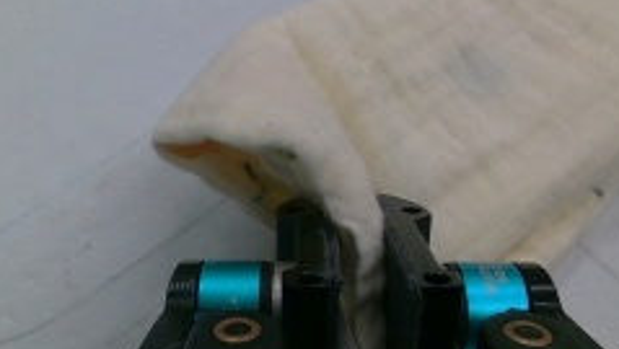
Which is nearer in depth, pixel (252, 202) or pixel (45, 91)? Pixel (252, 202) is closer to the camera.
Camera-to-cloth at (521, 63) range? Around 13.0 cm.
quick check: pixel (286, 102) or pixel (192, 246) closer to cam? That would be pixel (286, 102).
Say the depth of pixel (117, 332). I'd estimate 10.7 cm.
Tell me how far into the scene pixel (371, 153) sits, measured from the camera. Pixel (371, 153) sits about 10.2 cm away.
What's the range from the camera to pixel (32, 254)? Looks like 11.4 cm.
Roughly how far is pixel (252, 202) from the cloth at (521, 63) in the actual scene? It's about 7.2 cm.
